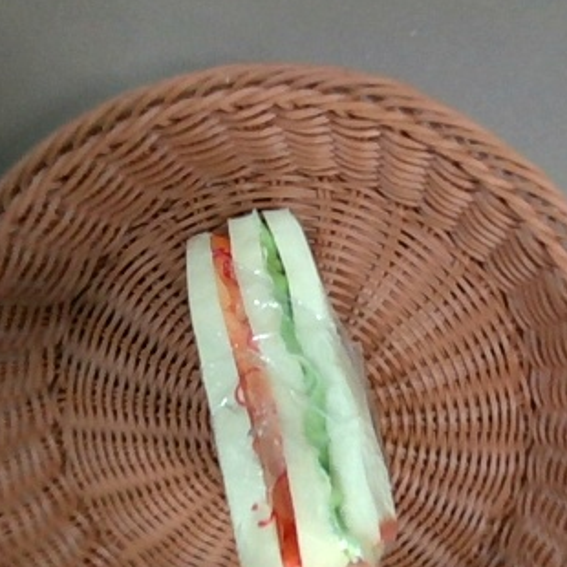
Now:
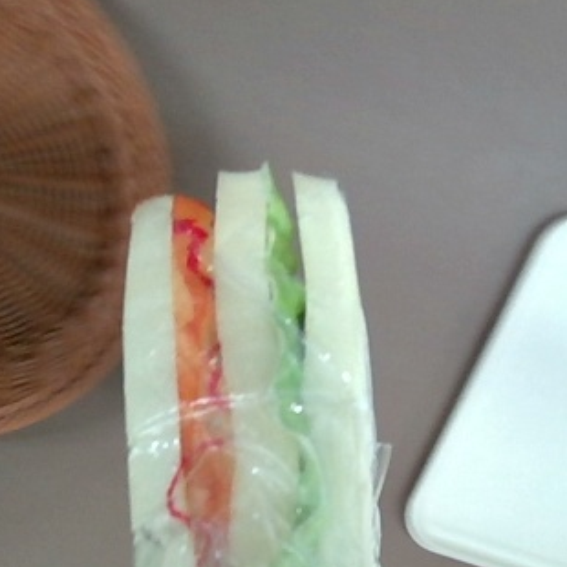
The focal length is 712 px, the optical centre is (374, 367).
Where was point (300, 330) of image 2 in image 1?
moved
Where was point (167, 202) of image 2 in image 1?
moved
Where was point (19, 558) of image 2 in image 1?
out of view
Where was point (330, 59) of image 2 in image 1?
out of view
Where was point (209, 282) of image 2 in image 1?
moved
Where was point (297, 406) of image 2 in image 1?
moved
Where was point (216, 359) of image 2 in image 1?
moved
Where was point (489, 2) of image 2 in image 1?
out of view
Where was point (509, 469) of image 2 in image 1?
out of view
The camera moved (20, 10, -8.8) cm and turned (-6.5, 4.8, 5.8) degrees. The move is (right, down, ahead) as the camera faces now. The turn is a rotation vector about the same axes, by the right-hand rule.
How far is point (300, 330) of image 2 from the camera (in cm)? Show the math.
Match in image 1: it moved, so can't triangulate
Depth by eye ≈ 12.4 cm
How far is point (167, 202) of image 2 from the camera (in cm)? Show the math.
Match in image 1: it moved, so can't triangulate
Depth by eye ≈ 14.3 cm
